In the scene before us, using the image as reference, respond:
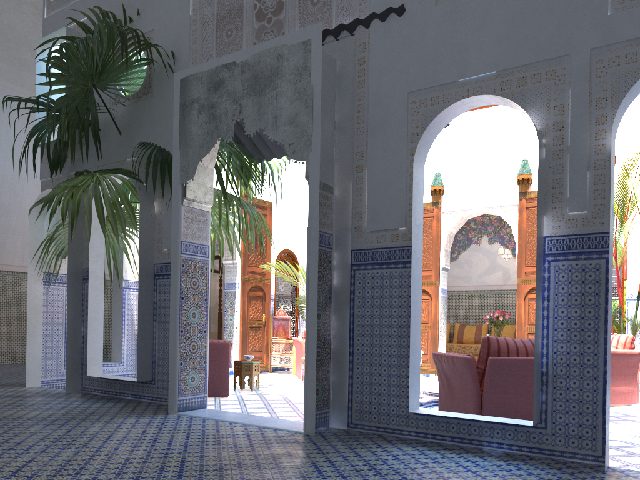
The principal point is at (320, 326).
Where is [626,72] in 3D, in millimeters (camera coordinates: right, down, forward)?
(1431, -1187, 2555)

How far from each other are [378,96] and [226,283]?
4.90 metres

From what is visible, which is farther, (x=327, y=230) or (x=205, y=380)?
(x=205, y=380)

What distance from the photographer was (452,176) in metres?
7.81

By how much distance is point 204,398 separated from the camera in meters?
4.03

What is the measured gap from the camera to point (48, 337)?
5398 mm

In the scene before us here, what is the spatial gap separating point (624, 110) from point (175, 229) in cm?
276

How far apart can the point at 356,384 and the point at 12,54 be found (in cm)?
763

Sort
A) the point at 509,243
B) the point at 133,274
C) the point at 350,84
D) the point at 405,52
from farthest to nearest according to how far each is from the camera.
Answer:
the point at 509,243, the point at 133,274, the point at 350,84, the point at 405,52

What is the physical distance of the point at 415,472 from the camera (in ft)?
7.88

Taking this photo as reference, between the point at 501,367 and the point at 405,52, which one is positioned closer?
the point at 405,52

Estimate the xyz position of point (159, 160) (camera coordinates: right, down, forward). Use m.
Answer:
(-1.28, -1.32, 4.36)

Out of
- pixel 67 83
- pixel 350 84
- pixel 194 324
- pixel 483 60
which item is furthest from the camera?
pixel 67 83

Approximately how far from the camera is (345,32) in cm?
341

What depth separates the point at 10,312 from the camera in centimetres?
780

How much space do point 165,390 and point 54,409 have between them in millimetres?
790

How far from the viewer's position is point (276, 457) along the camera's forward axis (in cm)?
262

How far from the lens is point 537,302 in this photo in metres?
2.66

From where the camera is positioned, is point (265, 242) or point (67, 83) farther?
point (265, 242)

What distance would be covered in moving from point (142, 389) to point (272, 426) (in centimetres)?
157

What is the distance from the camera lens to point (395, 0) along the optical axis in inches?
126

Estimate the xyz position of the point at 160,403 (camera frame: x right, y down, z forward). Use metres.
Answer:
(-1.25, 0.61, 4.31)

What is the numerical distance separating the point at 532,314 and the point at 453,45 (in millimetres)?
4808
